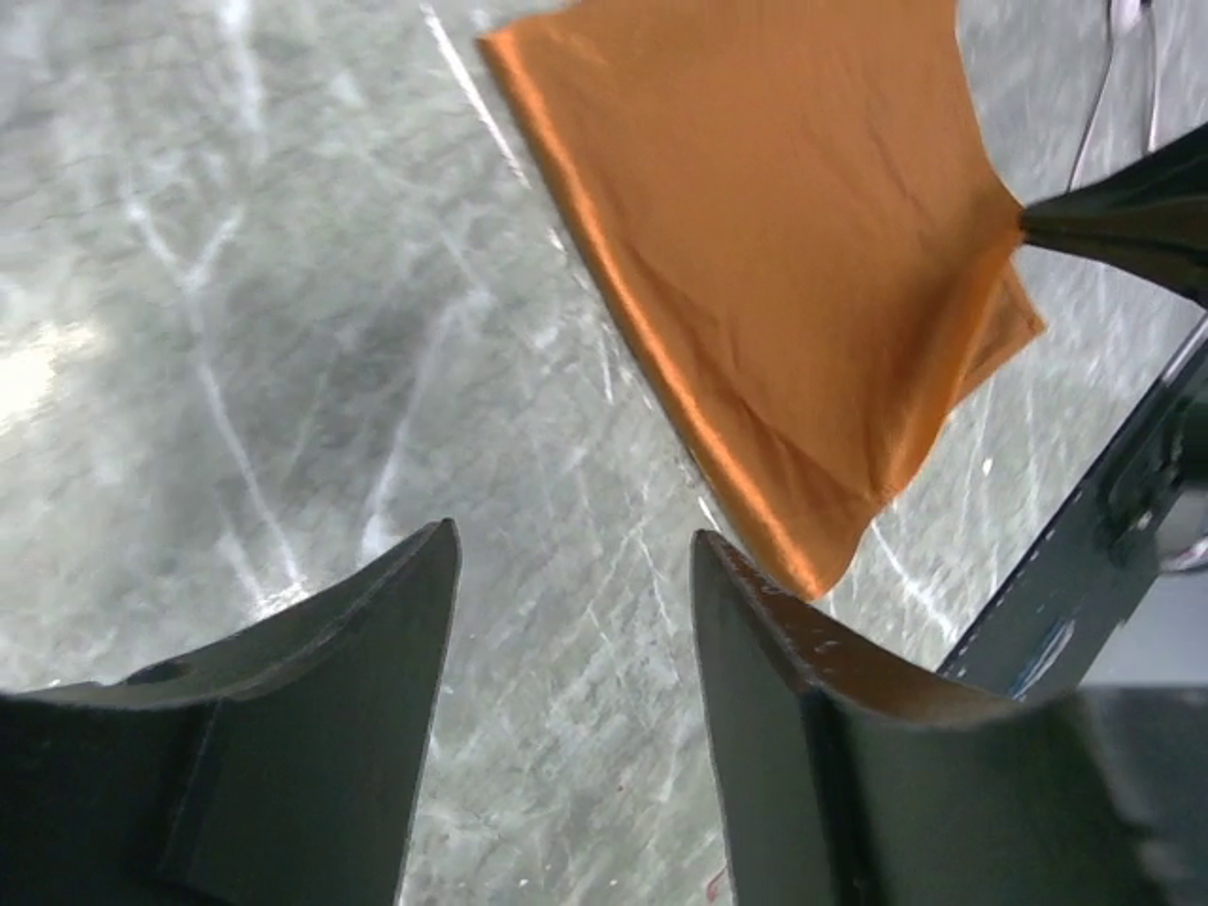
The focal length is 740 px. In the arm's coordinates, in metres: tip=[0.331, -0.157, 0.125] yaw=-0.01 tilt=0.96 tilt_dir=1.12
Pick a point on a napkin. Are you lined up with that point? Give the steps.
Napkin: at (793, 246)
Going straight down, the gripper lands at: (411, 494)
Gap right in the picture: about 0.168 m
Gap up in the picture: about 0.102 m
Picture right, in the arm's axes = (cos(yaw), sin(yaw)) = (cos(-0.01), sin(-0.01)) = (1.000, -0.010)
Picture up, in the arm's axes = (-sin(yaw), cos(yaw)) = (0.010, 1.000)
Move = gap right * picture right + gap up * picture up = 0.168 * (1.000, -0.010) + 0.102 * (0.010, 1.000) = (0.169, 0.100) m
Goal = tip + move = (0.331, -0.157) + (0.169, 0.100) = (0.500, -0.057) m
Length of the move = sqrt(0.169^2 + 0.100^2) = 0.196 m
Lined up (within 0.02 m)? 0.196 >= 0.02, so no
